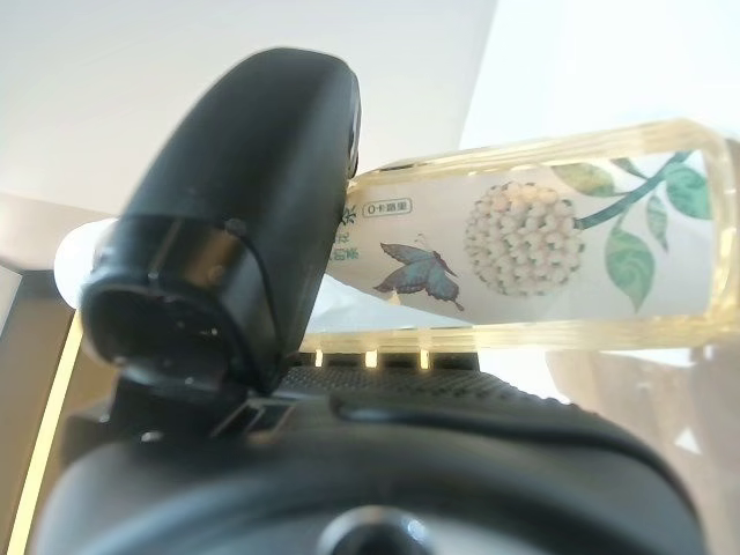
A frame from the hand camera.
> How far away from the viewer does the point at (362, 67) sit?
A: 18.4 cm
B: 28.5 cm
B
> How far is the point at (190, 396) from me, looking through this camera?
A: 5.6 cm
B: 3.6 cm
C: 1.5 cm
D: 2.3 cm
A
